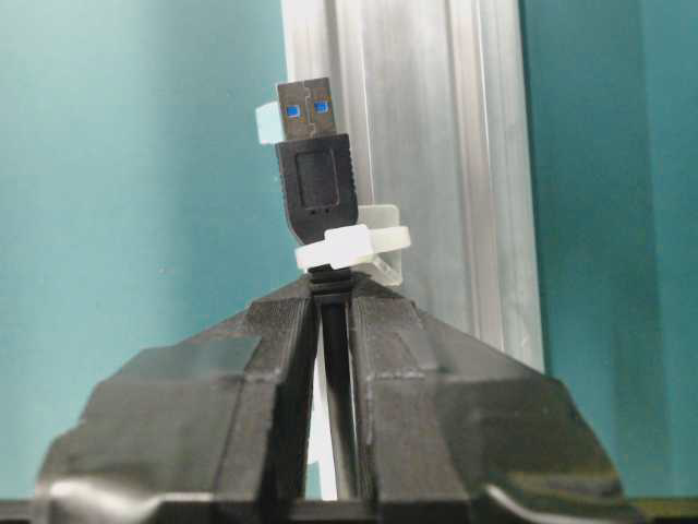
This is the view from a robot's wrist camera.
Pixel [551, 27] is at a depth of 21 cm.
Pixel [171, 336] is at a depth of 21 cm.
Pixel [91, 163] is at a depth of 20 cm.
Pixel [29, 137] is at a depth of 20 cm.
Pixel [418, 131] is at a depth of 18 cm.
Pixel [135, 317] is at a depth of 20 cm.
